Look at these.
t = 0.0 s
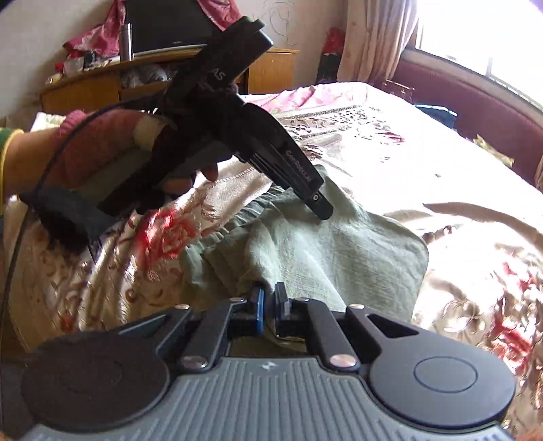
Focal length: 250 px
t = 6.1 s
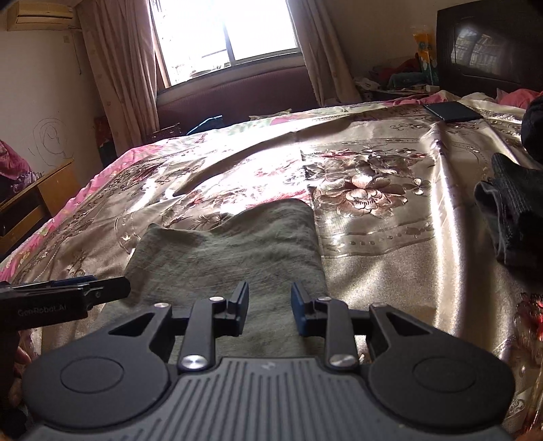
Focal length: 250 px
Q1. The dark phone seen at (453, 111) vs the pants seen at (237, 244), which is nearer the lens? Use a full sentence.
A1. In this photo, of the dark phone seen at (453, 111) and the pants seen at (237, 244), the one closer to the camera is the pants.

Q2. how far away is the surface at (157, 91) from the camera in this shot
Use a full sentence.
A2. The surface at (157, 91) has a depth from the camera of 203.5 cm.

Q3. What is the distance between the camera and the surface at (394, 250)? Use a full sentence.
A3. By my estimate, the surface at (394, 250) is 22.1 cm from the camera.

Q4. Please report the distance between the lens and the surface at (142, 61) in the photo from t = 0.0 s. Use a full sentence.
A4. The surface at (142, 61) in the photo from t = 0.0 s is at a depth of 83.5 cm.

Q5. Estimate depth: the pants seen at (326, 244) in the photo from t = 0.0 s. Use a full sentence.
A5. The image puts the pants seen at (326, 244) in the photo from t = 0.0 s at a depth of 24.5 cm.

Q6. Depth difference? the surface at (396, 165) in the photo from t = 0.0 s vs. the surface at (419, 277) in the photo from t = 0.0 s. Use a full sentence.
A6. The front-to-back separation from the surface at (419, 277) in the photo from t = 0.0 s back to the surface at (396, 165) in the photo from t = 0.0 s is 23.6 cm.

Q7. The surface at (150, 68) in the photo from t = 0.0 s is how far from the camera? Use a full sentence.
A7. From where the picture was taken, the surface at (150, 68) in the photo from t = 0.0 s is about 88.3 cm away.

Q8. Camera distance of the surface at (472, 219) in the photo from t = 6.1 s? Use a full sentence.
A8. Along the camera's viewing axis, the surface at (472, 219) in the photo from t = 6.1 s is 20.3 cm out.

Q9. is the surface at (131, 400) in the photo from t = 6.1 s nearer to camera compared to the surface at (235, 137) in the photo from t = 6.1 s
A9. Yes

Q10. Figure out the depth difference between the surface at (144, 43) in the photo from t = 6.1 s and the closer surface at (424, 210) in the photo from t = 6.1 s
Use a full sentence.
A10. From the viewpoint, the surface at (144, 43) in the photo from t = 6.1 s is farther than the surface at (424, 210) in the photo from t = 6.1 s by approximately 142.3 cm.

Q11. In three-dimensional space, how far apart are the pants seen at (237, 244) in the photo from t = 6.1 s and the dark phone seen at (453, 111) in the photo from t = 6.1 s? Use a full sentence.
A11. The dark phone seen at (453, 111) in the photo from t = 6.1 s lies at a distance from the pants seen at (237, 244) in the photo from t = 6.1 s of about 87.7 cm.

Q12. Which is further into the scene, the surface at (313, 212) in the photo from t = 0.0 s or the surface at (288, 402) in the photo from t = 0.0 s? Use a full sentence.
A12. Looking at the surface at (313, 212) in the photo from t = 0.0 s and the surface at (288, 402) in the photo from t = 0.0 s, the one further back is the surface at (313, 212) in the photo from t = 0.0 s.

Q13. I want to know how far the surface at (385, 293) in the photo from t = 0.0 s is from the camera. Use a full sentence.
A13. The distance between the camera and the surface at (385, 293) in the photo from t = 0.0 s comes out to 19.6 cm.

